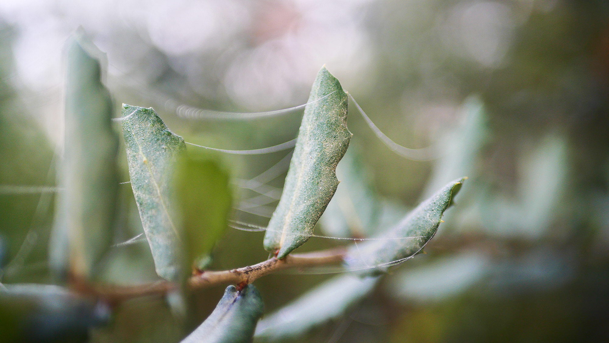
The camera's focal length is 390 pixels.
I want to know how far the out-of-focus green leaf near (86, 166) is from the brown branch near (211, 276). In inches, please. 1.2 in
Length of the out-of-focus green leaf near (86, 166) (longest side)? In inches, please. 1.7 in
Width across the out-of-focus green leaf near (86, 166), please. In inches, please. 0.4 in
